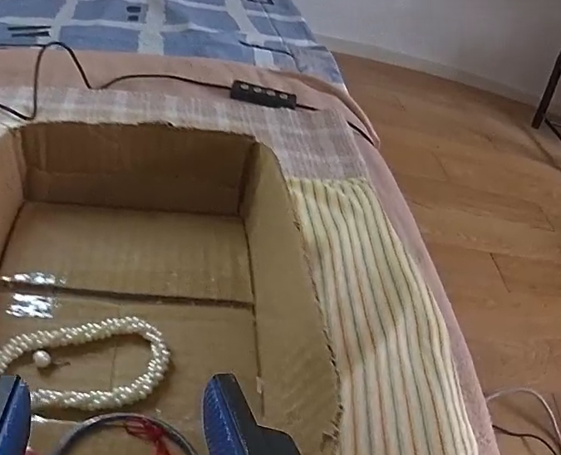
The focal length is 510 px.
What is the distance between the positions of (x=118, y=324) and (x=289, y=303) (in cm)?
9.0

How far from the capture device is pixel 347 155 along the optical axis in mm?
464

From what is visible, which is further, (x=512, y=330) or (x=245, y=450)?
(x=512, y=330)

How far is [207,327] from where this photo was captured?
0.276m

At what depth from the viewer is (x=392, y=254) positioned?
14.33 inches

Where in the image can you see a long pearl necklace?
(120, 360)

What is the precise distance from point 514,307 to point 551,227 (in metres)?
0.395

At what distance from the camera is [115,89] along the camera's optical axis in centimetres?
48.1

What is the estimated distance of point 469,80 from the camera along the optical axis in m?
1.837

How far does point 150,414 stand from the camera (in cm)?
22.8

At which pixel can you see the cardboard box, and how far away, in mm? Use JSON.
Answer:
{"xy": [294, 286], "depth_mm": 252}

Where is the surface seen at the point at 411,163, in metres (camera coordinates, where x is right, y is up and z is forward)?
(0.325, 0.152, 1.214)

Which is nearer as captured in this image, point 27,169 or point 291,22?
point 27,169

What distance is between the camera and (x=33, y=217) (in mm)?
305

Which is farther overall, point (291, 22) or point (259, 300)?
point (291, 22)

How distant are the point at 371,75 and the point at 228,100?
1.214m

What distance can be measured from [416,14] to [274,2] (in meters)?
0.924

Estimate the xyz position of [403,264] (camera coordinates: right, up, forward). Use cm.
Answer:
(8.9, -2.5, 35.8)

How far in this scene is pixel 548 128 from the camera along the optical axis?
175.2 centimetres
